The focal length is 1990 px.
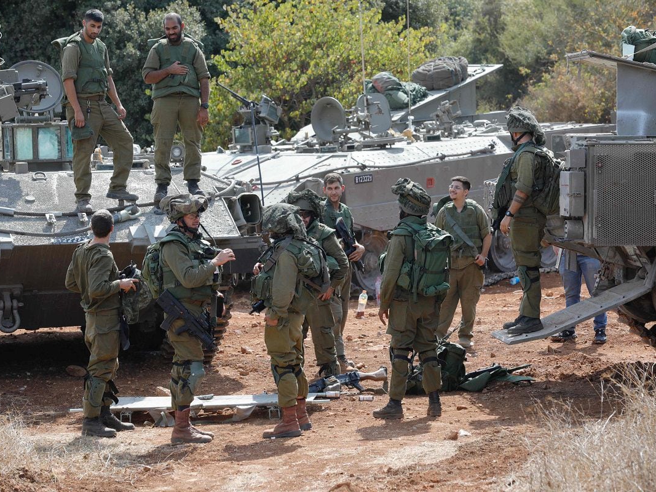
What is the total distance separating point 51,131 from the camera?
2062cm

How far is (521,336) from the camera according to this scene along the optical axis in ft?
48.2

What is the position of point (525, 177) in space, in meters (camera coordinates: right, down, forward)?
(1.44, -0.50, 14.46)

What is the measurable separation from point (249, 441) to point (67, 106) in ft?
17.2

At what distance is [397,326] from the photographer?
44.6ft

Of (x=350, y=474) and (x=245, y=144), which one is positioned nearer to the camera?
(x=350, y=474)

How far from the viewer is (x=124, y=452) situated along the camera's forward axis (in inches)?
494

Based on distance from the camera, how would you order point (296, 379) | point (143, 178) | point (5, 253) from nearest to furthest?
point (296, 379) → point (5, 253) → point (143, 178)

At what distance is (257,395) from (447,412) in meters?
1.79

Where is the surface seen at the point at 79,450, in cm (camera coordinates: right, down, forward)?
(-158, 130, 1258)

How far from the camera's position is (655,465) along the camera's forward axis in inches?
341

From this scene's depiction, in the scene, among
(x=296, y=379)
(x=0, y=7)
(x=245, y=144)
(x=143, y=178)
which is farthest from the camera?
(x=0, y=7)

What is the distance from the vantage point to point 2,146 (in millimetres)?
21100

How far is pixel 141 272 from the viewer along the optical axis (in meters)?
13.8

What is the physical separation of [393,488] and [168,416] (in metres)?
4.50

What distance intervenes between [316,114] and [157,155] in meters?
10.7

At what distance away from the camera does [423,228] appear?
13591 mm

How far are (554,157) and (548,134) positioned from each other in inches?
502

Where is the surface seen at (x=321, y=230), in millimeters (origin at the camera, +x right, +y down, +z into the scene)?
(-51, -118, 14945)

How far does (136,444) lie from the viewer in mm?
13077

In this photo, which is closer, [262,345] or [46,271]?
[46,271]

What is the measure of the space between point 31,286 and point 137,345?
124 inches

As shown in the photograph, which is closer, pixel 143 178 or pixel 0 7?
pixel 143 178
